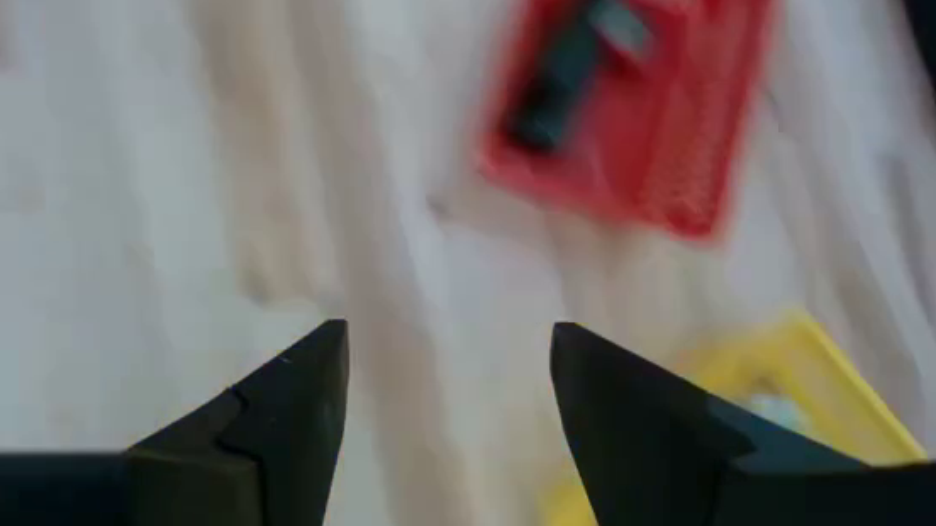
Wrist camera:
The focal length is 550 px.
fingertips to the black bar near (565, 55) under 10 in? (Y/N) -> Y
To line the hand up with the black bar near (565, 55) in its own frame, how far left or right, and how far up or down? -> right: 2.8 in, then up: 2.0 in
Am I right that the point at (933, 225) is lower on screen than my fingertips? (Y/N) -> N
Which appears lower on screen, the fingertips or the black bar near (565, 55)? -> the fingertips
